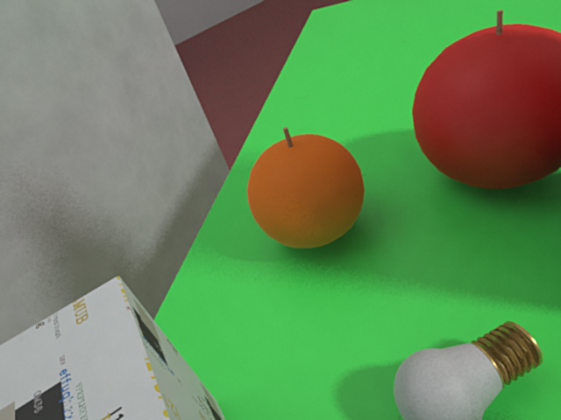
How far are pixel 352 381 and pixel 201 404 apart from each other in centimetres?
6.3

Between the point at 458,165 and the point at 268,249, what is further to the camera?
the point at 268,249

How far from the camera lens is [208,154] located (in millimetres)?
779

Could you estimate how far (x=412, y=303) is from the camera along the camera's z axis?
186 mm

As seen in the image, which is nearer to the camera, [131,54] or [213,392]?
[213,392]

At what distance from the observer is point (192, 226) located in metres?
0.711

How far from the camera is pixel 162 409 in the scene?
0.293 feet

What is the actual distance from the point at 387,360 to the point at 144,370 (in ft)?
0.348

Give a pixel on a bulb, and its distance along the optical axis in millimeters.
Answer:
[464, 374], 131 millimeters

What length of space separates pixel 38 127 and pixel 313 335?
1.315 ft

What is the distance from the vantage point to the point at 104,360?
0.104 metres

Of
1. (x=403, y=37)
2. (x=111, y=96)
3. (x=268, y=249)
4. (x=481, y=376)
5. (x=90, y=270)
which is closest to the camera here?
(x=481, y=376)

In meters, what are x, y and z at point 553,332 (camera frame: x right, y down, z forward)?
(0.103, 0.046, 0.159)

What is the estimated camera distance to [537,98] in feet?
0.571

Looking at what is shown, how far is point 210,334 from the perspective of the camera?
206mm

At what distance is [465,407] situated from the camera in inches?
4.99

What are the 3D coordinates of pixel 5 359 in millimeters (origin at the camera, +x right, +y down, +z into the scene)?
(-75, 41, 115)

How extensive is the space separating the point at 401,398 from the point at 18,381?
11.0 cm
